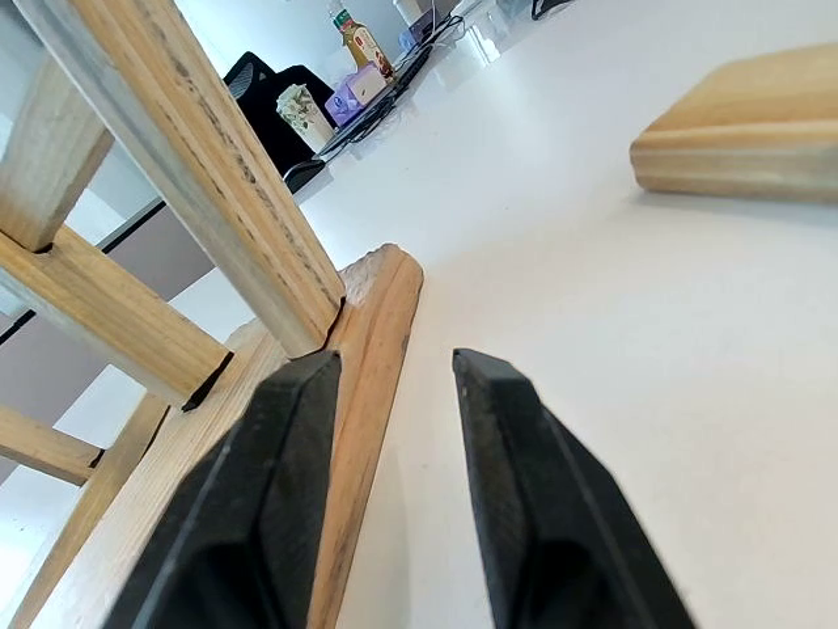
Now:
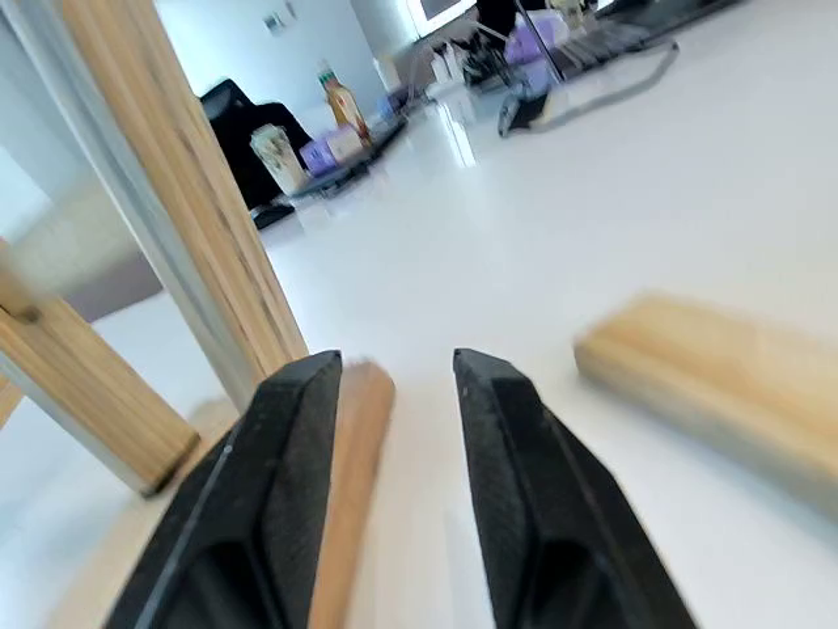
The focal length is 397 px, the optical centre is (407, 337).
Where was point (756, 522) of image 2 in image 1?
out of view
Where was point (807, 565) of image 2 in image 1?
out of view
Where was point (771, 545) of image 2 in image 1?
out of view
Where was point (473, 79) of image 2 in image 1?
out of view
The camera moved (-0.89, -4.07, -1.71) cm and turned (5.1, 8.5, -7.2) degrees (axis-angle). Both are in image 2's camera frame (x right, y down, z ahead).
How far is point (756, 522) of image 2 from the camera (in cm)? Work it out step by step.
Same point in image 1: out of view, so can't triangulate
Depth by eye ≈ 10.0 cm
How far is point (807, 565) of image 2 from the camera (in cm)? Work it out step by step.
Same point in image 1: out of view, so can't triangulate
Depth by eye ≈ 8.9 cm
